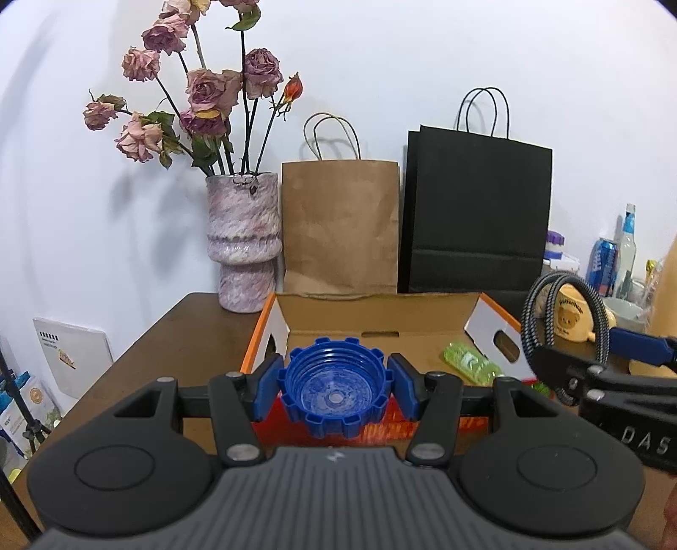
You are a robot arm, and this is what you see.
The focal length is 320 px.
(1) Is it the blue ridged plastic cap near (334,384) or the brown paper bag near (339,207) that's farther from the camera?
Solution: The brown paper bag
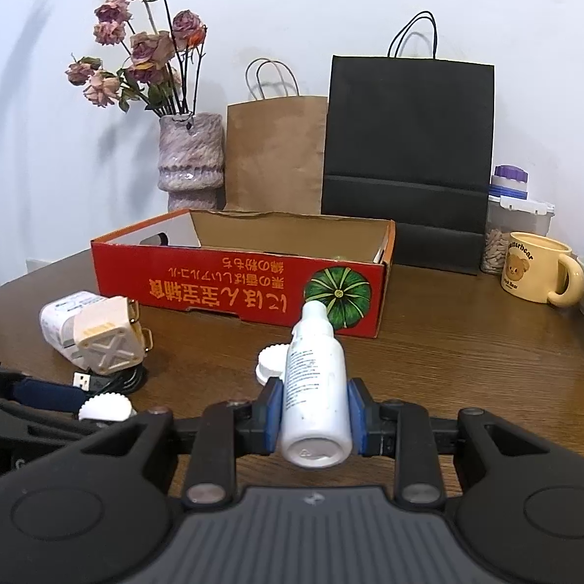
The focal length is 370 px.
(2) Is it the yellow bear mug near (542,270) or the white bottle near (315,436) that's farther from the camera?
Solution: The yellow bear mug
